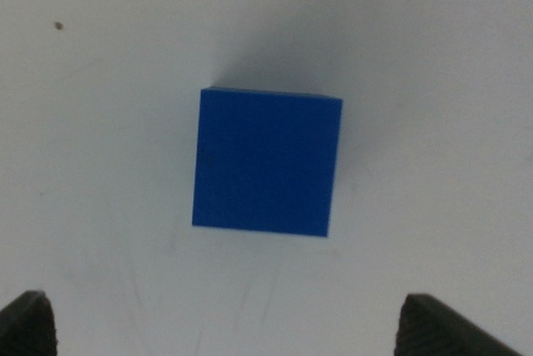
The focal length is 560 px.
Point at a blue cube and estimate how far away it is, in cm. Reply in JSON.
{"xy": [268, 132], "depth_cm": 19.6}
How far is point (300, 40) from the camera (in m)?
0.237
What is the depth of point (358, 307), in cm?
25.3
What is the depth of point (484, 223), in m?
0.242
